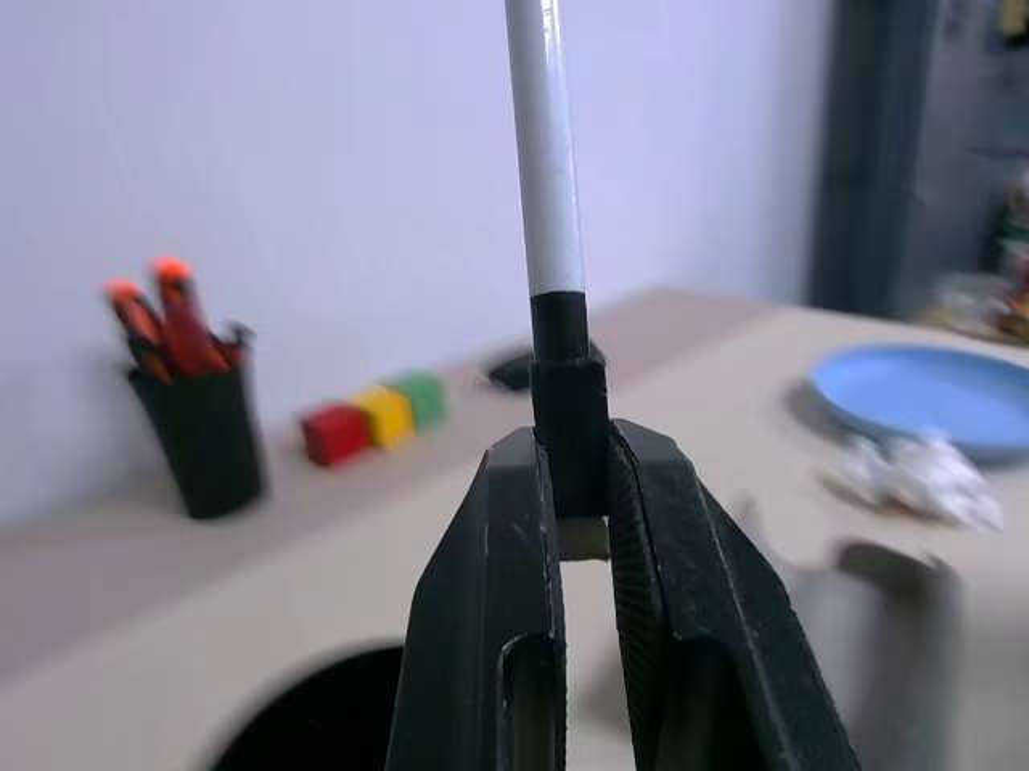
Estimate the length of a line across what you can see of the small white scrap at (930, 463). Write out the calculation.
Physical size ~ 5.3 cm
Opposite edges: (919, 511), (937, 434)
Apparent size = sqrt((937 - 919)**2 + (511 - 434)**2) = 79 px
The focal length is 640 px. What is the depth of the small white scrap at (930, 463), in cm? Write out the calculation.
Distance from the camera = focal length * physical size / apparent size = 640 * 5.3 / 79 = 42.9 cm
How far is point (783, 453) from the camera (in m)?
0.490
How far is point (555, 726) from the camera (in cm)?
6.2
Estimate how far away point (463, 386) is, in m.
0.665
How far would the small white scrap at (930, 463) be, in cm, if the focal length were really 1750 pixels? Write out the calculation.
Distance from the camera = focal length * physical size / apparent size = 1750 * 5.3 / 79 = 117.4 cm
